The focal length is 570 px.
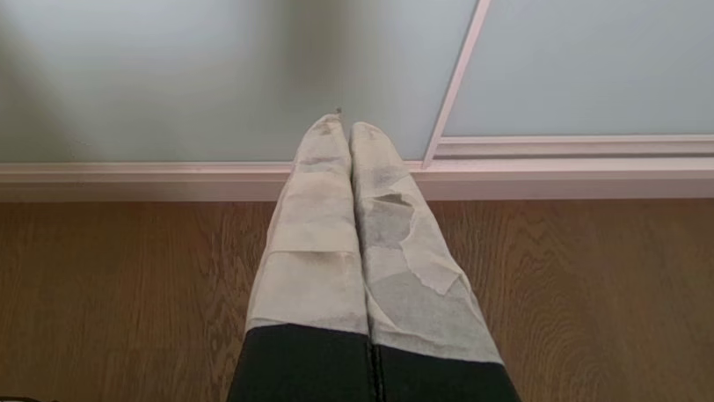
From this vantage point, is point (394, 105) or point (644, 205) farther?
point (644, 205)

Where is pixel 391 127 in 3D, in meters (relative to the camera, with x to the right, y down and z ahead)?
(0.044, -0.100, 0.763)

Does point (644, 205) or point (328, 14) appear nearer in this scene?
point (328, 14)

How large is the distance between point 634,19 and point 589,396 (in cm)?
48.4

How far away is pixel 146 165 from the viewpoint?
0.801 m

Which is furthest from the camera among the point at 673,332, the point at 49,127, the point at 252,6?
the point at 673,332

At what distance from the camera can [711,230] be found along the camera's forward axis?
37.77 inches

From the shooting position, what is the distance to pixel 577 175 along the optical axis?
0.891 m

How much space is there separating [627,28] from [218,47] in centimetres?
44.4

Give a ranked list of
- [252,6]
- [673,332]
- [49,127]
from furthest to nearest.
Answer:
[673,332] → [49,127] → [252,6]

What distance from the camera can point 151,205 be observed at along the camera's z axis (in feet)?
2.824

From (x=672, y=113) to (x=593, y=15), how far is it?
25.6 centimetres

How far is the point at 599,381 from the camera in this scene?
31.95 inches

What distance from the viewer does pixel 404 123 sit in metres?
0.755

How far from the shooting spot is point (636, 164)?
2.915 ft

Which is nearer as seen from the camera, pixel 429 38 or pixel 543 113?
pixel 429 38

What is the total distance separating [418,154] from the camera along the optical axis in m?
0.824

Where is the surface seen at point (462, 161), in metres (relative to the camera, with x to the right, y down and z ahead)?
(0.150, -0.059, 0.848)

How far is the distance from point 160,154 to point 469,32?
44.9cm

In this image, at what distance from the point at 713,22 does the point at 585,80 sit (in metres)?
0.135

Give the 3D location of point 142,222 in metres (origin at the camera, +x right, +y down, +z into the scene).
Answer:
(-0.333, 0.033, 0.846)

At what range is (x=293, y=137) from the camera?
2.526 ft

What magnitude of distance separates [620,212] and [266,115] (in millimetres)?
599
